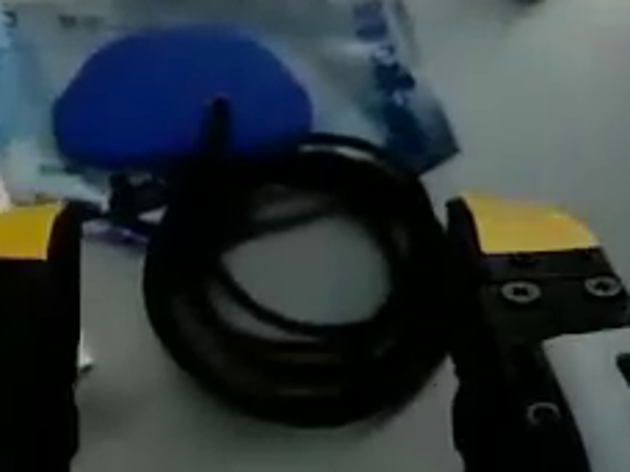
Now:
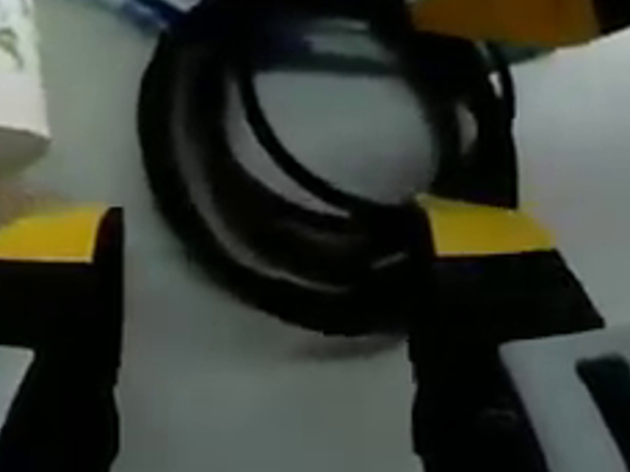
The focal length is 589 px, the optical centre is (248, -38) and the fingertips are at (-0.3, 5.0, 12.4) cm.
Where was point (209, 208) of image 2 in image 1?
[222, 365]
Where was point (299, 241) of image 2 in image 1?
[295, 365]
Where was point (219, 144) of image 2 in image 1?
[217, 319]
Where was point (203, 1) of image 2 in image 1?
[167, 211]
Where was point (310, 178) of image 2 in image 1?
[293, 322]
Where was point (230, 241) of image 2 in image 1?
[241, 381]
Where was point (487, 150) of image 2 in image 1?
[420, 250]
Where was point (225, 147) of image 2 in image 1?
[221, 319]
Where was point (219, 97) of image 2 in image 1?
[204, 282]
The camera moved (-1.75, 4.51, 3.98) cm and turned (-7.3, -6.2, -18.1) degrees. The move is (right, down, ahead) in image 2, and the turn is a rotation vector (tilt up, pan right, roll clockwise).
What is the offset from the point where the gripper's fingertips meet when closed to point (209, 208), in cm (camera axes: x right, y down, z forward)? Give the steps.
In image 1: (222, 365)
Lens distortion: too large to triangulate
Estimated depth ≈ 13.8 cm
Right of the camera ≈ -1.0 cm
Down from the camera ≈ 6.2 cm
Offset = (right, down, depth) - fingertips = (-1.0, 6.2, 13.8) - (-0.3, 5.0, 12.4) = (-0.7, 1.2, 1.4) cm
Between the fingers? maybe
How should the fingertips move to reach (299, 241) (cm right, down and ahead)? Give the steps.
In image 1: (295, 365)
Lens distortion: too large to triangulate
Estimated depth ≈ 13.8 cm
Right of the camera ≈ 1.3 cm
Down from the camera ≈ 7.1 cm
Offset = (right, down, depth) - fingertips = (1.3, 7.1, 13.8) - (-0.3, 5.0, 12.4) = (1.6, 2.1, 1.4) cm
Between the fingers? no
